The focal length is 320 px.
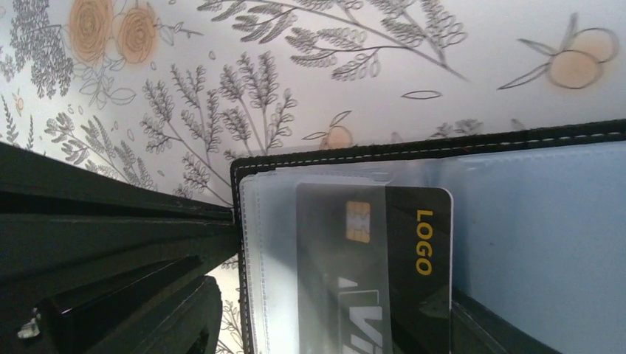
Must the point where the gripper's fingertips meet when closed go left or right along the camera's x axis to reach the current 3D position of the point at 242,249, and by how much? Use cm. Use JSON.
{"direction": "left", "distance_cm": 3.0}

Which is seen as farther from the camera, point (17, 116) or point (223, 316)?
point (17, 116)

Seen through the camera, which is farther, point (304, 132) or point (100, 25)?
point (100, 25)

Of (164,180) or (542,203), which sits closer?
(542,203)

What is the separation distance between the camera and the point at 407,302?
0.266ft

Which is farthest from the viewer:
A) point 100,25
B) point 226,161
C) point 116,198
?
point 100,25

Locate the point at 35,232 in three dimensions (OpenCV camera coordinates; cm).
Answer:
(-6.7, 1.3, 7.5)

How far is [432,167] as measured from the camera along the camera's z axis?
0.310 feet

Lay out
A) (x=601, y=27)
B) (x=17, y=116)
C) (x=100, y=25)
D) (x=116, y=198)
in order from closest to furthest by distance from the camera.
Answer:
1. (x=601, y=27)
2. (x=116, y=198)
3. (x=100, y=25)
4. (x=17, y=116)

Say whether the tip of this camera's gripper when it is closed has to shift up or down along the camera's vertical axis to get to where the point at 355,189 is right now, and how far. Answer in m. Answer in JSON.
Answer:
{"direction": "up", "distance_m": 0.031}

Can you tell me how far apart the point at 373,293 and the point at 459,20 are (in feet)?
0.27

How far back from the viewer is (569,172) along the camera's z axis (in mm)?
80

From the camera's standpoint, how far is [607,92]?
77 mm

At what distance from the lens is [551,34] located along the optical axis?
0.265 ft

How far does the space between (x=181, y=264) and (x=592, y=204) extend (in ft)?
0.41

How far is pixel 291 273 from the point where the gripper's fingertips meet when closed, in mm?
18

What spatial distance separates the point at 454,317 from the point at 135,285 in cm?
10.2

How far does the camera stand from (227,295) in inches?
5.35

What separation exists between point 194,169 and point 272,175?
4.6 centimetres

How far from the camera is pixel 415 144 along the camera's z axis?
9.8cm

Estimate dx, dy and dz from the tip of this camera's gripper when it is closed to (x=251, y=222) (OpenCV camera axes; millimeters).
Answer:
(-26, -18, 24)

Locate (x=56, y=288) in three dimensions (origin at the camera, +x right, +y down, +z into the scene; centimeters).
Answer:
(-6.3, 2.6, 7.6)

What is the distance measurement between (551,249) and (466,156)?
0.03 metres

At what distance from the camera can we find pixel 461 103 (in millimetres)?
91

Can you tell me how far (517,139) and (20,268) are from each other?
0.407ft

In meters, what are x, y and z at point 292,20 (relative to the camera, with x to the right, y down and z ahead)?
(-0.008, -0.058, 0.115)

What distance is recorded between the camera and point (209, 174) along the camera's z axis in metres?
0.14
